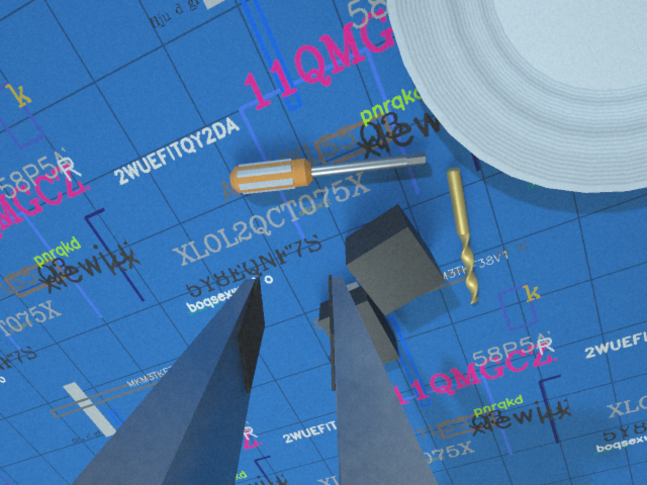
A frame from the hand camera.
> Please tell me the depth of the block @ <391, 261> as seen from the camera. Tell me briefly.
The depth of the block @ <391, 261> is 19.9cm.
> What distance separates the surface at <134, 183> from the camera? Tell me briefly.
Relative to the camera, the surface at <134, 183> sits at a depth of 22.7cm.
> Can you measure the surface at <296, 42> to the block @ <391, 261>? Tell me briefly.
A string stretched from the surface at <296, 42> to the block @ <391, 261> would measure 11.7cm.
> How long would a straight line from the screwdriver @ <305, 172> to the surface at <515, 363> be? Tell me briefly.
Measured in 3D, the distance from the screwdriver @ <305, 172> to the surface at <515, 363> is 18.9cm.
